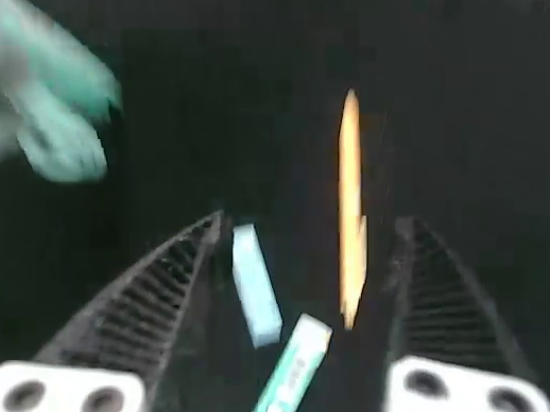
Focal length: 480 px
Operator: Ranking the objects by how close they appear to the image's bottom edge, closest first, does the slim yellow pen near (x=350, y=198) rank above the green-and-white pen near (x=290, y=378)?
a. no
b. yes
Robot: a
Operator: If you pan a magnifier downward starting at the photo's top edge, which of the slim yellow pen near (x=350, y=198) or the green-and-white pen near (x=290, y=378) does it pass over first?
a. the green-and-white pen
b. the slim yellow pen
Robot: b
